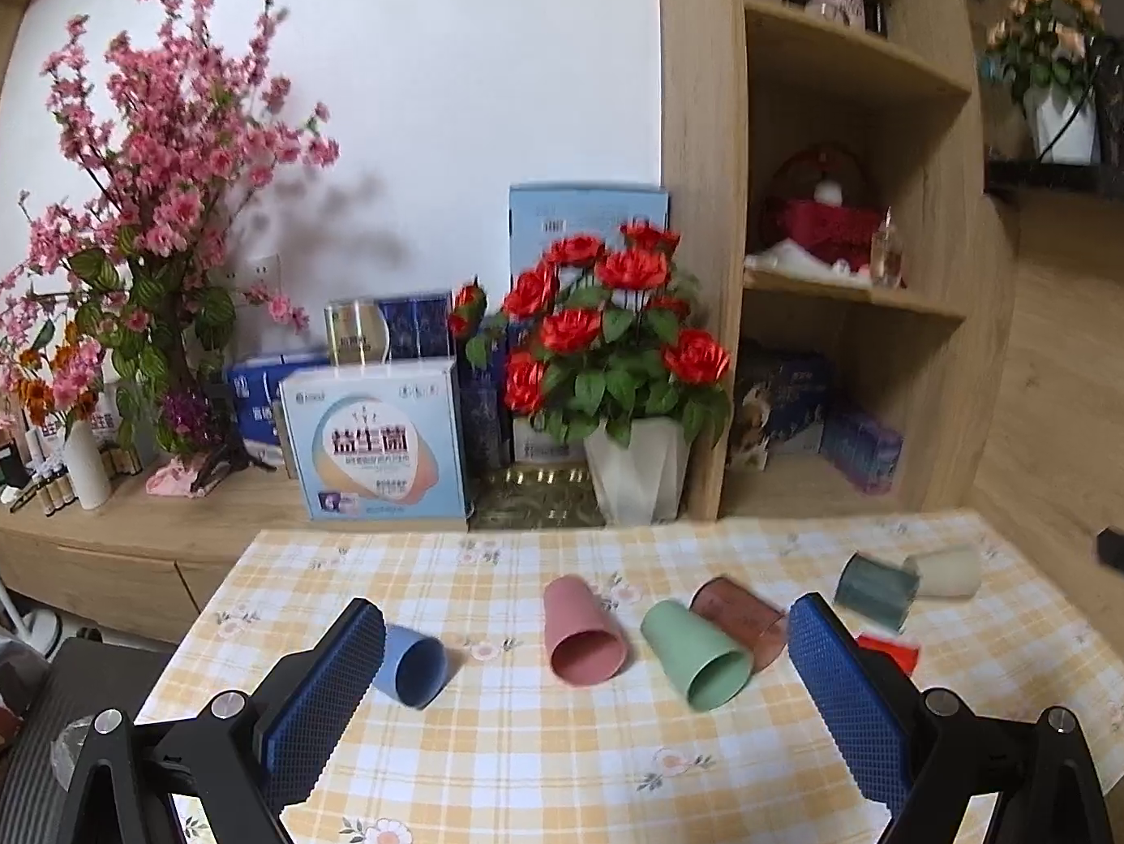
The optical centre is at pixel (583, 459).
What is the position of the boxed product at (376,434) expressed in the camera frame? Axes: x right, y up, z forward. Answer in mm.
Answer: (-303, 32, 690)
